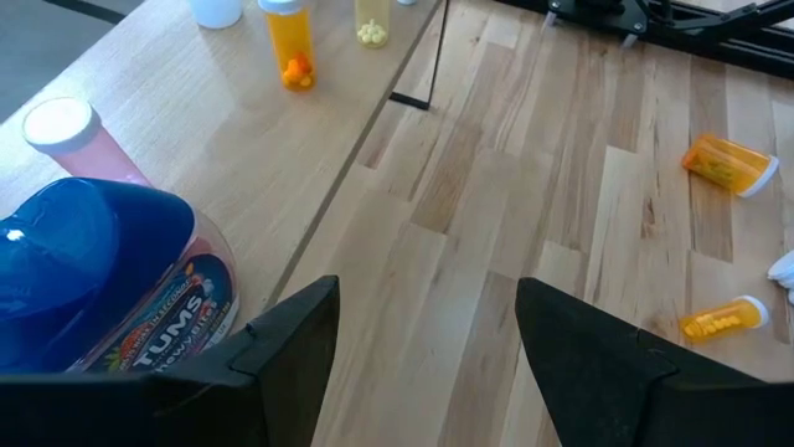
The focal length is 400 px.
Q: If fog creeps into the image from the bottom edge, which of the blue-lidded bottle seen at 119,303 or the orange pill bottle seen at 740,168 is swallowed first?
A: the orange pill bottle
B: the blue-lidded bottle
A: B
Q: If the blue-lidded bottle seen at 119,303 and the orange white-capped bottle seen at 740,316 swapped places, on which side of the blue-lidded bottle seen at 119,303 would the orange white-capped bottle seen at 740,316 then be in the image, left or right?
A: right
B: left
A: B
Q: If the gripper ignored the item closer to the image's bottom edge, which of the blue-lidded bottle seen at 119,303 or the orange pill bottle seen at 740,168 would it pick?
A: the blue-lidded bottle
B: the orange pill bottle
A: B
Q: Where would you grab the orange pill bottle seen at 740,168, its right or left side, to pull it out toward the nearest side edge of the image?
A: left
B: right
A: B
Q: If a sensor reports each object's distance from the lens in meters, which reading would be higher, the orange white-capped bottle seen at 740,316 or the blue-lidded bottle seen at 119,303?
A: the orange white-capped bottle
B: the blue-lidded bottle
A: A
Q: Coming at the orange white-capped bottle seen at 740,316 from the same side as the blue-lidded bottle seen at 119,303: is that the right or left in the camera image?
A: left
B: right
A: A
